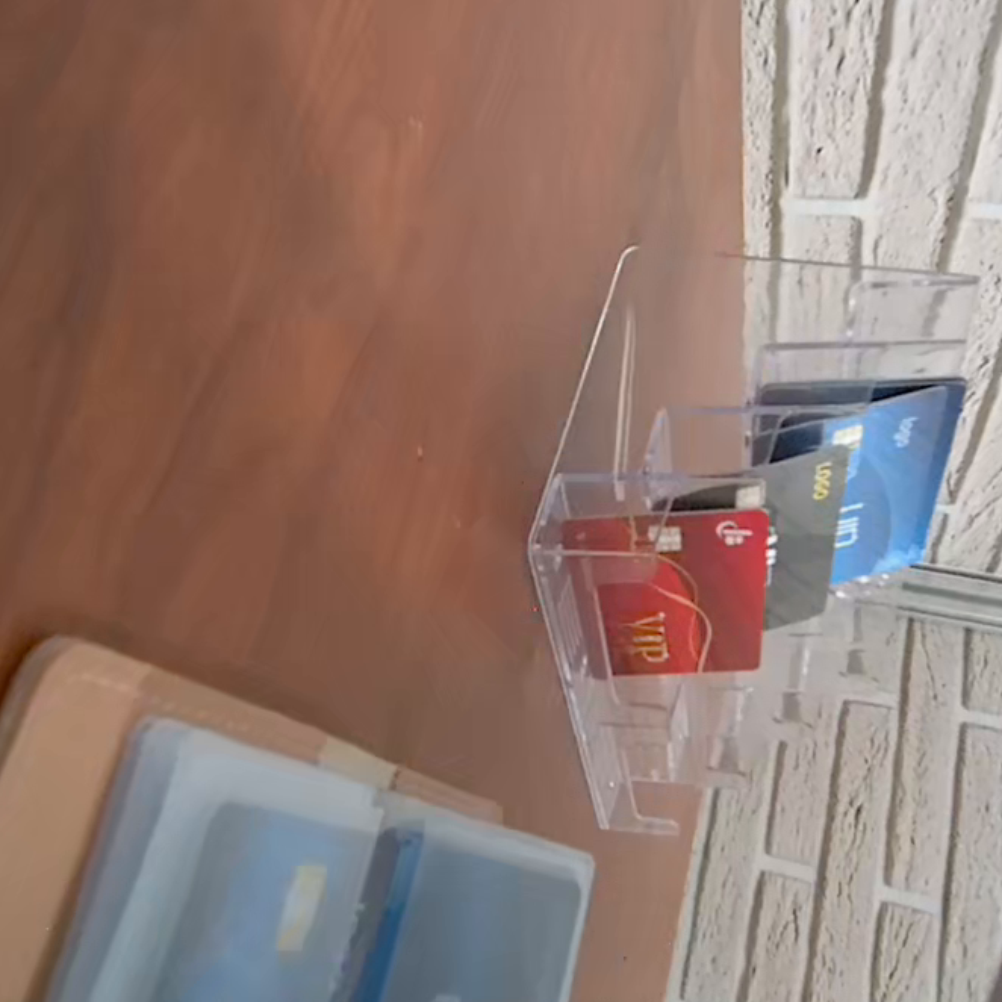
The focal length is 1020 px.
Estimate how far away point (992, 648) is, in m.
0.88
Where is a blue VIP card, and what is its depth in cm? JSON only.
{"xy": [899, 432], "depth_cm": 28.7}
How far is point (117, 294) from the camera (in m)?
0.10
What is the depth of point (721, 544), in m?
0.28
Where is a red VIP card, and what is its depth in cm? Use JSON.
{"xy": [677, 601], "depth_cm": 29.6}
